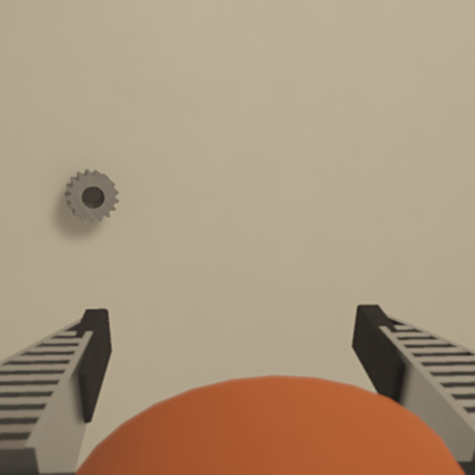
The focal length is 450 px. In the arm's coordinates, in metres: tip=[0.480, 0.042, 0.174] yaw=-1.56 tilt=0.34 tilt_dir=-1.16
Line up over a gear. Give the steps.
Gear: at (98, 205)
Where the gripper would land: (123, 214)
Offset right in the picture ≈ -0.018 m
Offset up in the picture ≈ 0.010 m
Picture right, in the arm's axes = (cos(yaw), sin(yaw)) = (cos(-1.56), sin(-1.56)) = (0.011, -1.000)
Picture up, in the arm's axes = (-sin(yaw), cos(yaw)) = (1.000, 0.011)
Move = offset right × picture right + offset up × picture up = -0.018 × (0.011, -1.000) + 0.010 × (1.000, 0.011) = (0.010, 0.018) m
Target = tip + move = (0.480, 0.042) + (0.010, 0.018) = (0.490, 0.060) m
Distance to move = √(0.010² + 0.018²) = 0.021 m
Lined up before moving (within 0.02 m)? 0.021 ≥ 0.02, so no
